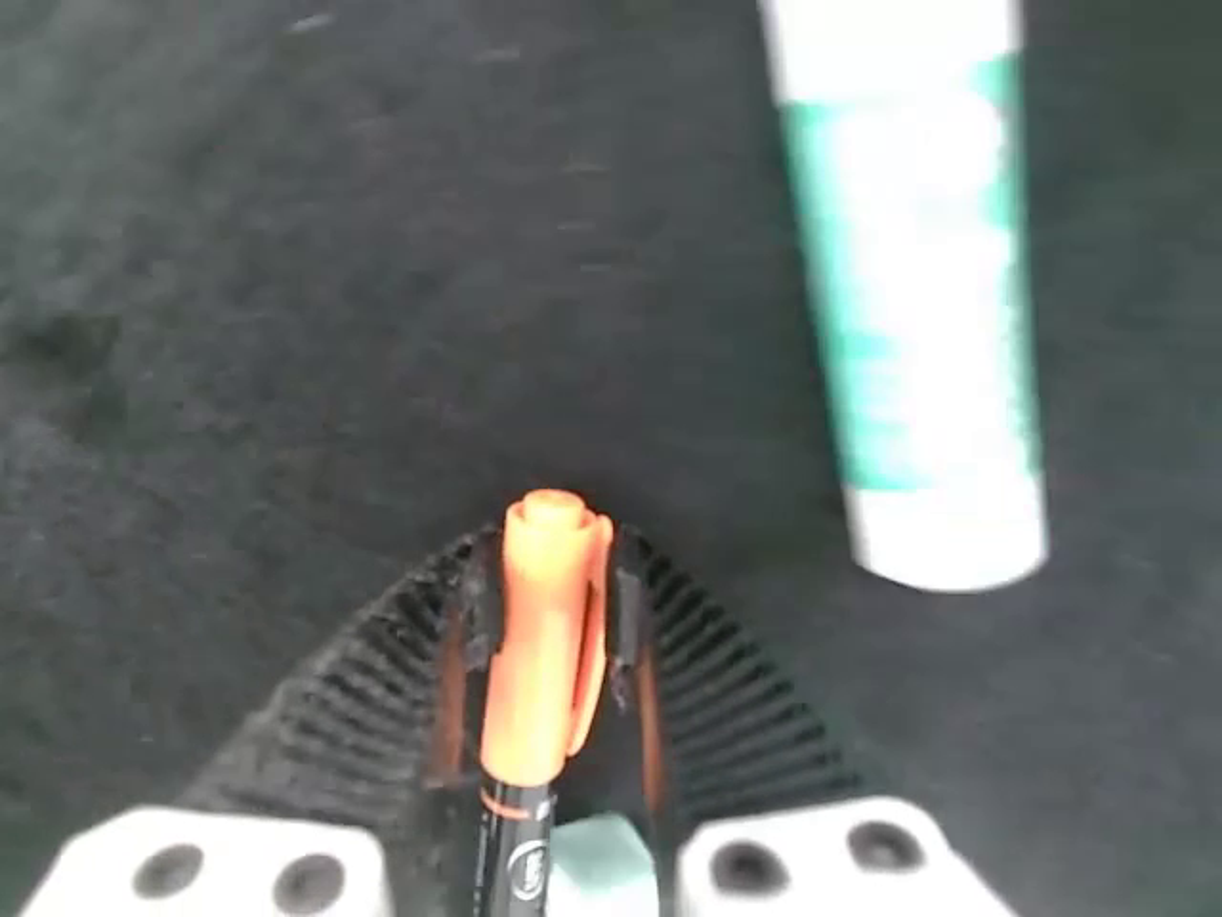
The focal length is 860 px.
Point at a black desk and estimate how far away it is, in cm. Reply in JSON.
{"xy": [289, 289], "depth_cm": 11.6}
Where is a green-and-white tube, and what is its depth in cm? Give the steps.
Pixel: (917, 289)
Opposite edges: (812, 299), (1027, 287)
Span in the image = √((1027 − 812)² + (299 − 287)²) = 215 px
Physical span ≈ 2.8 cm
Distance = focal length × physical span ÷ span in the image = 860 × 2.8 ÷ 215 = 11.2 cm
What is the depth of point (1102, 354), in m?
0.119
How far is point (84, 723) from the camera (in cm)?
13.8
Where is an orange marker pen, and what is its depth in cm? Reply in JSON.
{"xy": [524, 686], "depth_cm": 12.2}
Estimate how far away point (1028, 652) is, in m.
0.134
